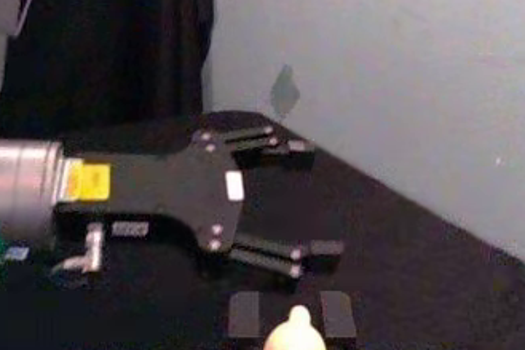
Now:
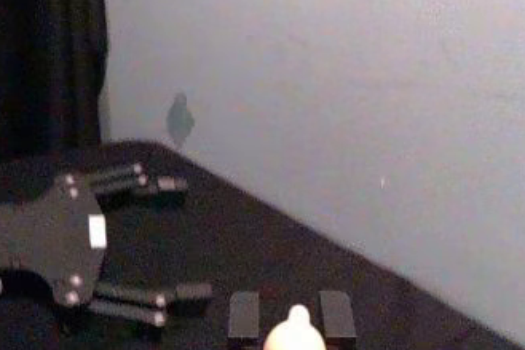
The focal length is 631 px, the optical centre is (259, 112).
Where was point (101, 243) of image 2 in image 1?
[238, 197]
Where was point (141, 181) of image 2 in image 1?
[272, 142]
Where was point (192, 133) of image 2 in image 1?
[297, 105]
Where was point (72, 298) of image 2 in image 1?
[214, 245]
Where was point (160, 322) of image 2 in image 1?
[295, 274]
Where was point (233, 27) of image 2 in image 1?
[345, 2]
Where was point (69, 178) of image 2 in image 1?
[205, 135]
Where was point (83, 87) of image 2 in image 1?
[189, 59]
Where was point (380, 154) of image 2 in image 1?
[497, 131]
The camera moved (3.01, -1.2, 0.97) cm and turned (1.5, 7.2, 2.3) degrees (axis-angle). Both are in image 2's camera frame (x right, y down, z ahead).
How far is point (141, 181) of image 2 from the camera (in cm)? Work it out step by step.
Same point in image 1: (272, 142)
Lens distortion: small
With the camera's turn undone = (272, 142) rotated by (-1.5, -7.2, -2.3) degrees = (194, 160)
Disparity in x = 194 - 141 = 53 px
Pixels from centre = 194 - 259 = -65 px
Depth = (focal length * move right - pixels from centre * move ahead) / disparity = (631 * 3.01 - (-65) * 0.97) / 53 = (1899.31 - (-63.05)) / 53 = 1962.36 / 53 = 37.0 cm
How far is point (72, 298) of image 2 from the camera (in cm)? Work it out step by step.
Same point in image 1: (214, 245)
Lens distortion: small
With the camera's turn undone = (214, 245) rotated by (-1.5, -7.2, -2.3) degrees = (139, 268)
Disparity in x = 139 - 72 = 67 px
Pixels from centre = 139 - 259 = -120 px
Depth = (focal length * move right - pixels from centre * move ahead) / disparity = (631 * 3.01 - (-120) * 0.97) / 67 = (1899.31 - (-116.4)) / 67 = 2015.71 / 67 = 30.1 cm
